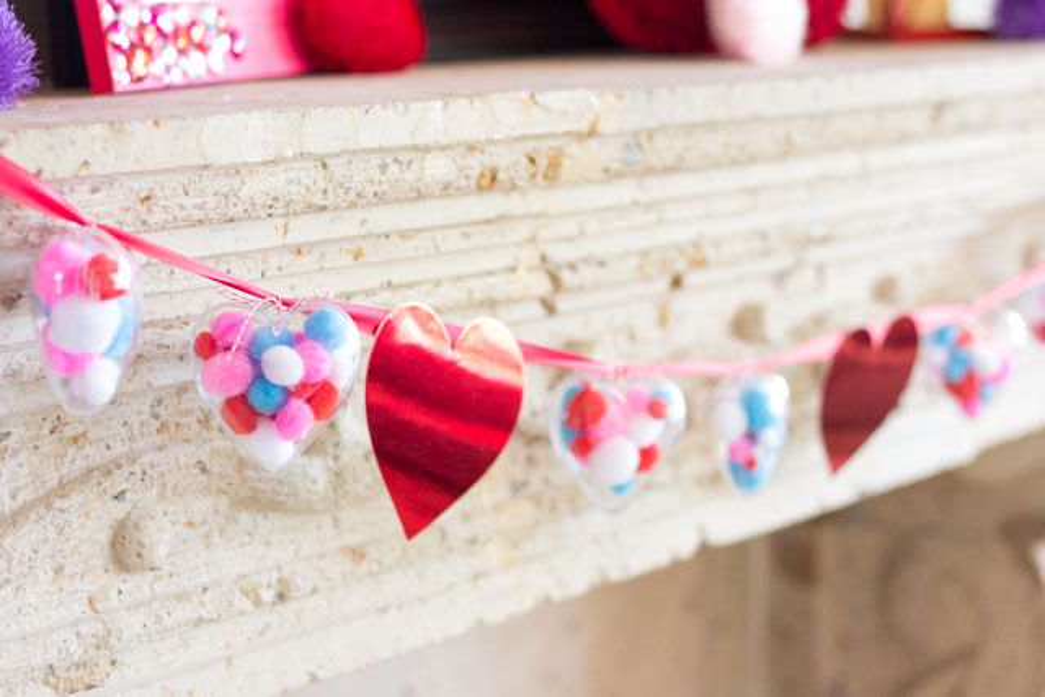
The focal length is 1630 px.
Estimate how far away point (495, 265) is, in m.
0.784
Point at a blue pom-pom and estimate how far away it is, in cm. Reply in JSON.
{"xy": [124, 328], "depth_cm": 62.4}
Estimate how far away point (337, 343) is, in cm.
66.3
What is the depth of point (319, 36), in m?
0.839
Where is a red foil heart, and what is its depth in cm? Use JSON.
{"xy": [438, 408], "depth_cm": 71.2}
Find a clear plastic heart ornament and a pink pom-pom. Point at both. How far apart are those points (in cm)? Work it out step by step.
Clear plastic heart ornament: pixel (85, 315), depth ≈ 61.1 cm
Pink pom-pom: pixel (61, 270), depth ≈ 60.9 cm
Offset across the image ≈ 1.9 cm
Depth offset = 61.1 − 60.9 = 0.2 cm
Distance = √(offset across the image² + depth offset²) = √(1.9² + 0.2²) = 1.9 cm
